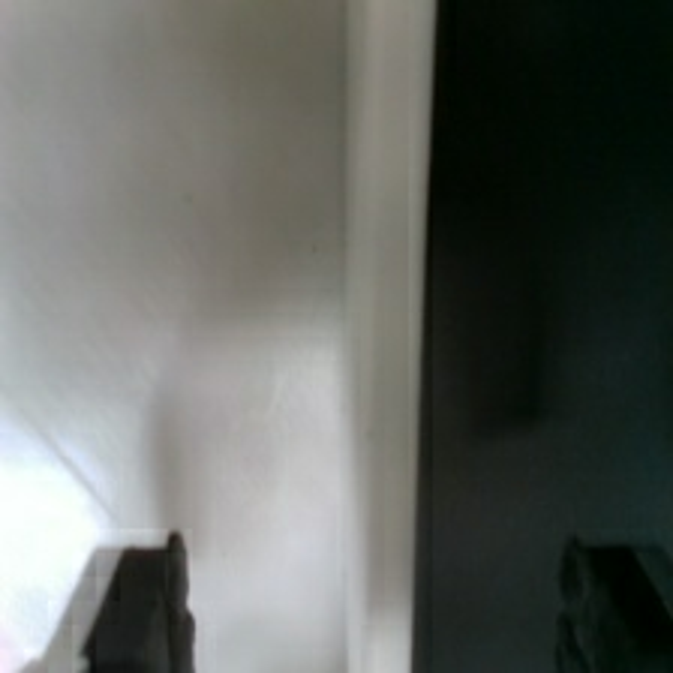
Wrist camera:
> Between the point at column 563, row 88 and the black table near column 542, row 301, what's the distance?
23 mm.
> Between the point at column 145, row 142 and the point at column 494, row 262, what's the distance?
64 mm.
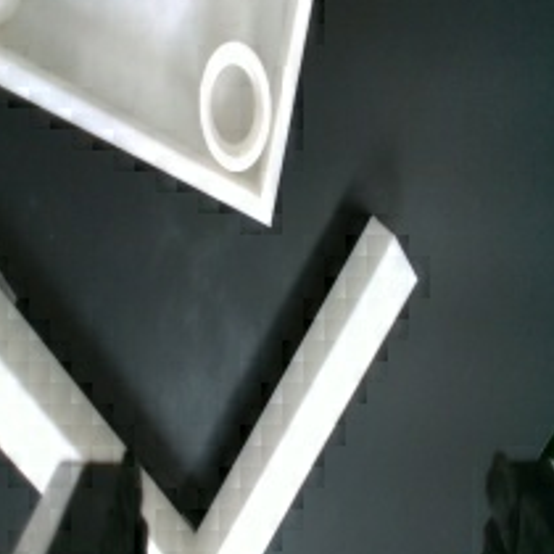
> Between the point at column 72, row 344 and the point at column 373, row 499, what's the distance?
189 mm.
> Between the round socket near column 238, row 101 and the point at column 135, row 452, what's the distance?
123 mm.
